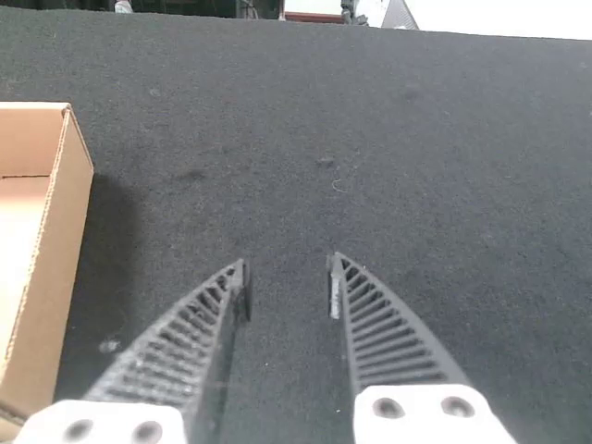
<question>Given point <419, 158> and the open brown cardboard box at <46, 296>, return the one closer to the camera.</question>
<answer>The open brown cardboard box at <46, 296></answer>
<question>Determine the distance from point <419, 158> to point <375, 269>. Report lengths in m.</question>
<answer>0.096 metres</answer>
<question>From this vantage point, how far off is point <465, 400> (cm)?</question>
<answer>7.4 centimetres</answer>
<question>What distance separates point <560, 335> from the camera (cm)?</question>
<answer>21.5 centimetres</answer>
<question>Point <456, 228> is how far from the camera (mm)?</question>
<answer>251 millimetres</answer>
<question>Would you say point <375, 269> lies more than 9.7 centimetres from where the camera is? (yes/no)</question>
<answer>Yes</answer>
